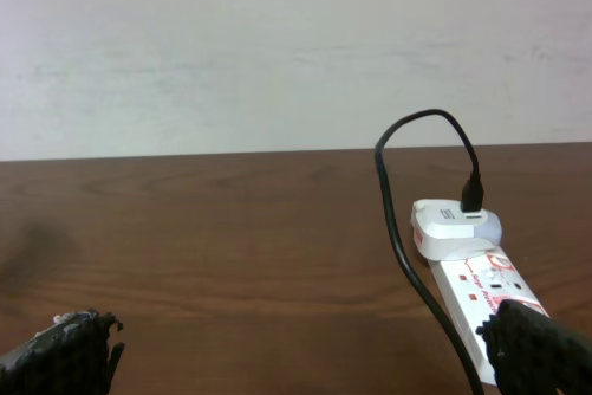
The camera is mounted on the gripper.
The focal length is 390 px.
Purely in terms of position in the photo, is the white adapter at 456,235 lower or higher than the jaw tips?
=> Higher
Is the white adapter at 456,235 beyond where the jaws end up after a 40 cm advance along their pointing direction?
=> No
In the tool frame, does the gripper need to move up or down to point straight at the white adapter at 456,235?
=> Down
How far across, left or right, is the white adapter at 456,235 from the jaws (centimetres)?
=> Right by 14.3 cm
